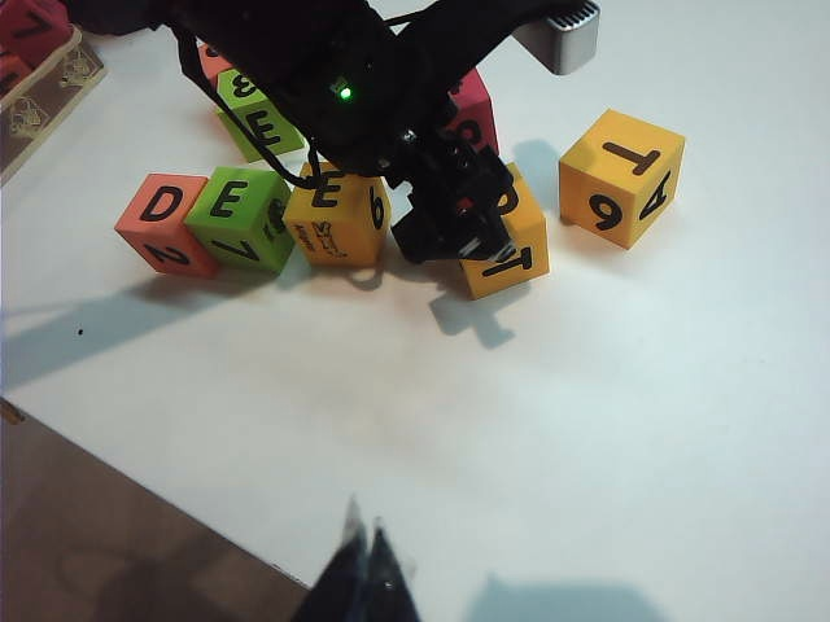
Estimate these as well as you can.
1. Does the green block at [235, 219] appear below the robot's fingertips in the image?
no
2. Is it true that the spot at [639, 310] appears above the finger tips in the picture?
yes
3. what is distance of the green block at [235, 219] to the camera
around 376 millimeters
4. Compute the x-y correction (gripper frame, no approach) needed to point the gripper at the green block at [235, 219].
left: 116 millimeters; down: 66 millimeters
